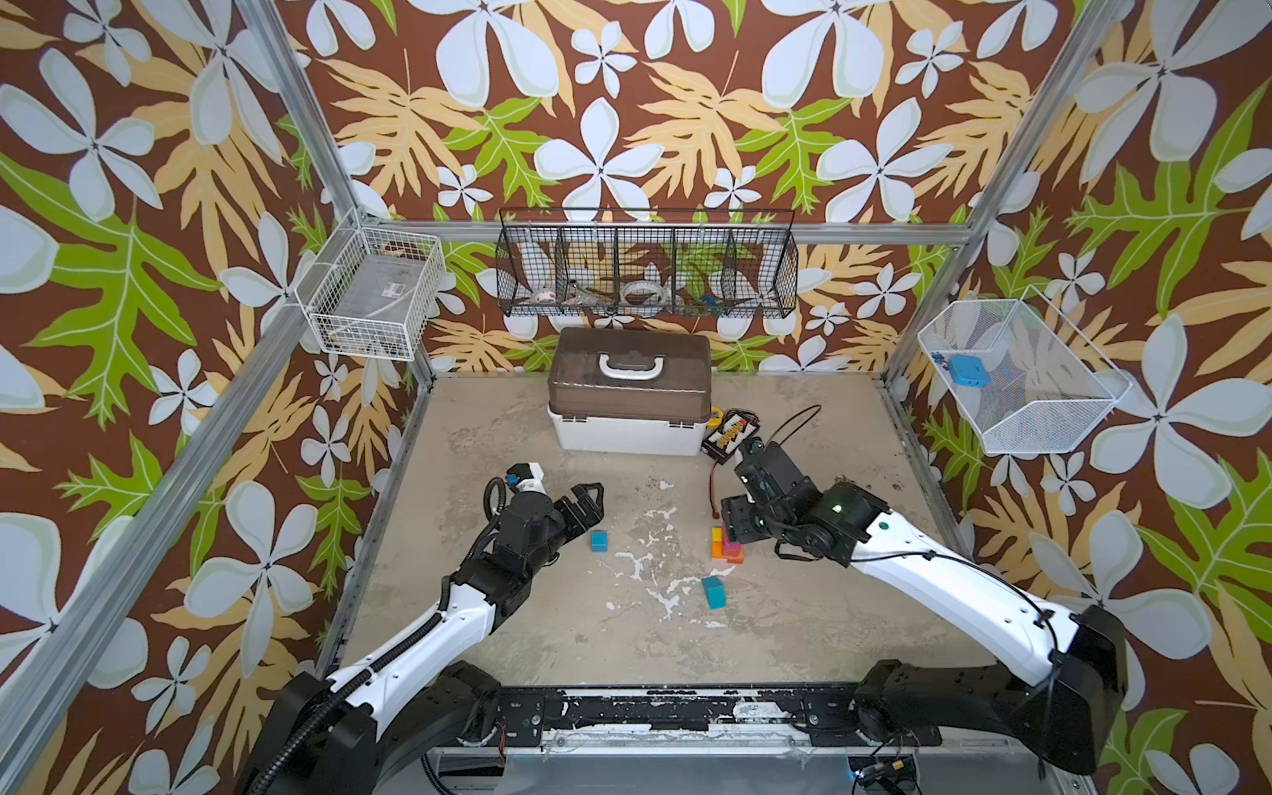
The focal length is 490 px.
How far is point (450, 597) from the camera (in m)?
0.569
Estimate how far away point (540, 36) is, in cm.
72.1
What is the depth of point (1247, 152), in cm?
53.0
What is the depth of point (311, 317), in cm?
75.3
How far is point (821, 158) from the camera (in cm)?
85.7
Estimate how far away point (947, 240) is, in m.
0.959
